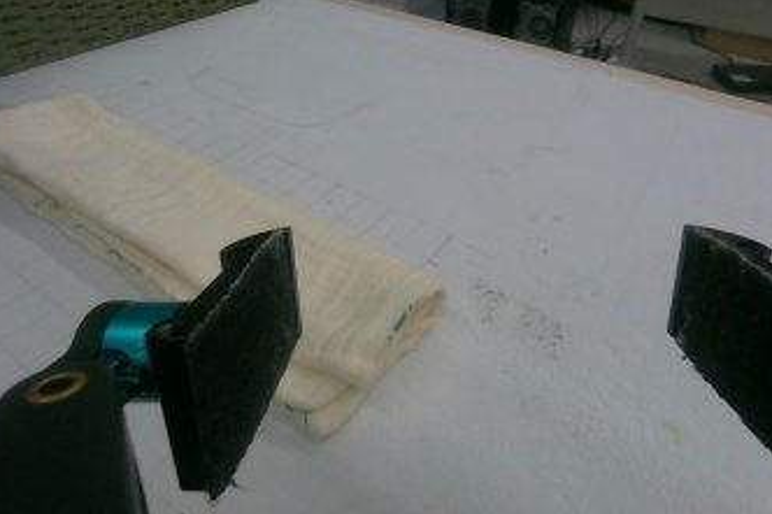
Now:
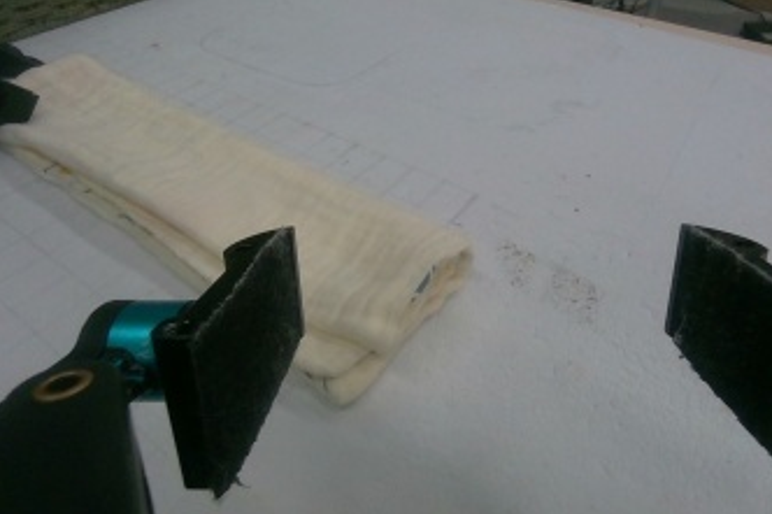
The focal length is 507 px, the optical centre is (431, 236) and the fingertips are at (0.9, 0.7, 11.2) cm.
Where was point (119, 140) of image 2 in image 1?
[112, 177]
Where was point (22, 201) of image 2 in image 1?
[11, 235]
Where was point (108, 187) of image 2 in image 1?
[99, 223]
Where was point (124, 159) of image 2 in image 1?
[116, 196]
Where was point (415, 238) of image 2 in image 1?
[393, 277]
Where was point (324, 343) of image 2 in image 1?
[305, 377]
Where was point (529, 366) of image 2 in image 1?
[497, 400]
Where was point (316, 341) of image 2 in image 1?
[298, 376]
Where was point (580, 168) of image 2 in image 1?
[549, 211]
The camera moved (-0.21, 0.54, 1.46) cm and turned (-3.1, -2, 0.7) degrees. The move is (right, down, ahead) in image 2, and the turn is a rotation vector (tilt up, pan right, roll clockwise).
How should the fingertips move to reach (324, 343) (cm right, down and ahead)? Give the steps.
Same point in image 1: (305, 377)
Lens distortion: small
Without the rotation = (305, 377) rotated by (3.1, 2, -0.7) degrees = (327, 348)
Disparity in y = 348 − 343 = 5 px, too small to triangulate
Depth ≈ 17.5 cm
Right of the camera = (x − centre x) × depth / focal length = (324 − 431) × 17.5 / 507 = -3.7 cm
Down from the camera = (y − centre y) × depth / focal length = (343 − 236) × 17.5 / 507 = 3.7 cm
From the fingertips = (right, down, depth) − fingertips = (-3.7, 3.7, 17.5) − (0.9, 0.7, 11.2) = (-4.6, 3.0, 6.3) cm
Would closing now pinch that exact spot? no
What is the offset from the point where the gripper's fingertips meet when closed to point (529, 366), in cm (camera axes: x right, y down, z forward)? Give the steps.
Same point in image 1: (497, 400)
Lens distortion: small
Without the rotation = (497, 400) rotated by (3.1, 2, -0.7) degrees = (516, 370)
Disparity in x = 516 − 529 = -13 px
Pixels from centre = 516 − 431 = 85 px
Depth = (focal length × move right − pixels from centre × move ahead) / disparity = (507 × (-0.21) − 85 × 1.46) / (-13) = (-106.47 − 124.1) / (-13) = -230.57 / (-13) = 17.7 cm
Right of the camera = (x − centre x) × depth / focal length = (529 − 431) × 17.7 / 507 = 3.4 cm
Down from the camera = (y − centre y) × depth / focal length = (366 − 236) × 17.7 / 507 = 4.5 cm
From the fingertips = (right, down, depth) − fingertips = (3.4, 4.5, 17.7) − (0.9, 0.7, 11.2) = (2.5, 3.8, 6.5) cm
Would closing now pinch that exact spot? no
